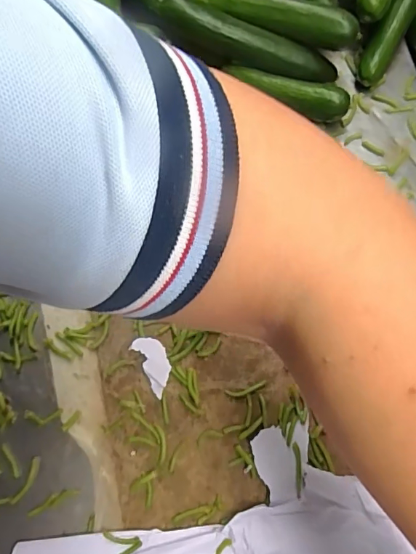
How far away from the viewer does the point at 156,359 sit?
1.140 ft

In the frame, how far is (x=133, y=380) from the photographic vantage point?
1.153ft

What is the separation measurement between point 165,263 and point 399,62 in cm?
40.1

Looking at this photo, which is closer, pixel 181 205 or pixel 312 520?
pixel 181 205

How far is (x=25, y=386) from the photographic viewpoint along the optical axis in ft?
1.171

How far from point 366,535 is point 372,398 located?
234 mm

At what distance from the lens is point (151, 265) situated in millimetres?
121

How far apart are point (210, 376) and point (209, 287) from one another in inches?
9.10

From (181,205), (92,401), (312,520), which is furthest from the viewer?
(92,401)

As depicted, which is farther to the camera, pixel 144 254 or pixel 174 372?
pixel 174 372

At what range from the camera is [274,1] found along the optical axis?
1.220 ft

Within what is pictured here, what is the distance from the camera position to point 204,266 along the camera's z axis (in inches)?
4.88

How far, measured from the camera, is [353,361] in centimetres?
12.9

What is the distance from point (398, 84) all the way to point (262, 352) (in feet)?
0.924

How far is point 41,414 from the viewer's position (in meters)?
0.351

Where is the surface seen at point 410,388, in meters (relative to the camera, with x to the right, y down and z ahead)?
(0.061, 0.034, 0.125)

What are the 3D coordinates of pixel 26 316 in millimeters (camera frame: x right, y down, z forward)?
(-147, 34, 370)

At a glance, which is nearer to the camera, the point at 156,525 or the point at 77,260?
the point at 77,260

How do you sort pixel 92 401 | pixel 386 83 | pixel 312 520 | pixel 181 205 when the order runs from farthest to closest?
pixel 386 83 > pixel 92 401 > pixel 312 520 > pixel 181 205

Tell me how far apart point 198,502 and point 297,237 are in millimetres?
271

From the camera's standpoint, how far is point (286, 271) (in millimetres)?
124

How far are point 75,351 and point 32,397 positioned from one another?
0.048 meters

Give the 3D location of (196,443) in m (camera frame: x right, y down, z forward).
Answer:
(-0.008, 0.129, 0.333)
